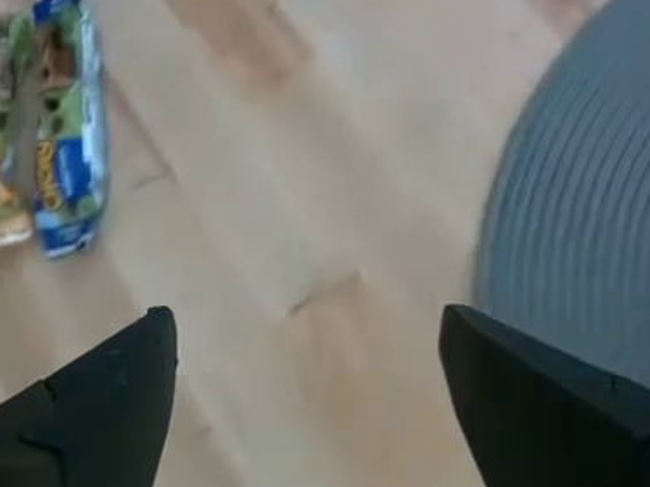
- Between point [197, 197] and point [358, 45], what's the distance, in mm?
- 104mm
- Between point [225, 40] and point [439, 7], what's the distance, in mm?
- 103mm
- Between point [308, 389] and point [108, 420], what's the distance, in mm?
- 175mm
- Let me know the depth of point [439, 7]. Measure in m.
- 0.266m
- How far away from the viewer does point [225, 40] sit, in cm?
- 27.5cm
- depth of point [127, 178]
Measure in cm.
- 26.6cm
